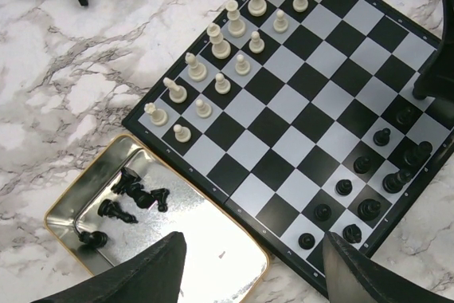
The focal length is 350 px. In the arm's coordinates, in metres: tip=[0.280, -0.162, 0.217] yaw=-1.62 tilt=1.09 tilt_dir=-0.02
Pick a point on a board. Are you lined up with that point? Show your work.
Board: pixel (270, 151)
Where the gripper would land if it went straight down: (270, 255)
Offset right in the picture ≈ 0.000 m
Offset up in the picture ≈ 0.103 m
Picture right, in the arm's axes = (cos(yaw), sin(yaw)) = (cos(-1.62), sin(-1.62)) = (-0.049, -0.999)
Picture up, in the arm's axes = (-sin(yaw), cos(yaw)) = (0.999, -0.049)
Move = offset right × picture right + offset up × picture up = 0.000 × (-0.049, -0.999) + 0.103 × (0.999, -0.049) = (0.103, -0.005) m
Goal = tip + move = (0.280, -0.162) + (0.103, -0.005) = (0.383, -0.167) m
Length of the move = √(0.103² + (-0.005)²) = 0.103 m
Lined up (within 0.02 m)? 0.103 ≥ 0.02, so no
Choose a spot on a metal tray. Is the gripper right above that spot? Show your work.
Metal tray: pixel (228, 261)
Where the gripper would land if it went straight down: (270, 255)
Offset right in the picture ≈ -0.044 m
Offset up in the picture ≈ -0.003 m
Picture right, in the arm's axes = (cos(yaw), sin(yaw)) = (cos(-1.62), sin(-1.62)) = (-0.049, -0.999)
Picture up, in the arm's axes = (-sin(yaw), cos(yaw)) = (0.999, -0.049)
Move = offset right × picture right + offset up × picture up = -0.044 × (-0.049, -0.999) + (-0.003) × (0.999, -0.049) = (-0.001, 0.044) m
Goal = tip + move = (0.280, -0.162) + (-0.001, 0.044) = (0.279, -0.118) m
Length of the move = √((-0.001)² + 0.044²) = 0.044 m
Lined up (within 0.02 m)? 0.044 ≥ 0.02, so no
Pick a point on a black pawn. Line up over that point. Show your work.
Black pawn: pixel (397, 179)
Where the gripper would land if it went straight down: (270, 255)
Offset right in the picture ≈ 0.119 m
Offset up in the picture ≈ 0.069 m
Picture right, in the arm's axes = (cos(yaw), sin(yaw)) = (cos(-1.62), sin(-1.62)) = (-0.049, -0.999)
Picture up, in the arm's axes = (-sin(yaw), cos(yaw)) = (0.999, -0.049)
Move = offset right × picture right + offset up × picture up = 0.119 × (-0.049, -0.999) + 0.069 × (0.999, -0.049) = (0.063, -0.122) m
Goal = tip + move = (0.280, -0.162) + (0.063, -0.122) = (0.343, -0.284) m
Length of the move = √(0.063² + (-0.122)²) = 0.137 m
Lined up to begin with (within 0.02 m)? 0.137 ≥ 0.02, so no
